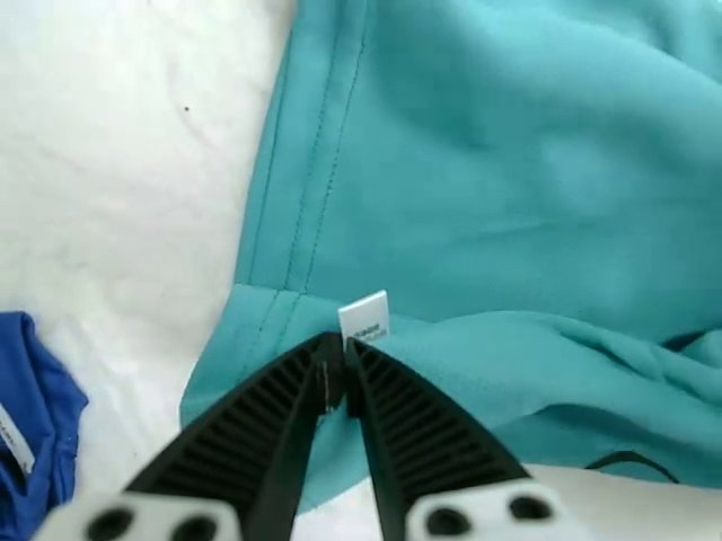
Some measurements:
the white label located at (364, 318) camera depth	15.5 cm
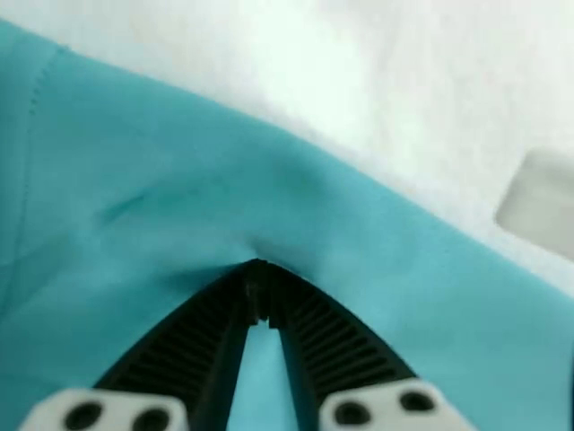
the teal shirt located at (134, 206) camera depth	13.1 cm
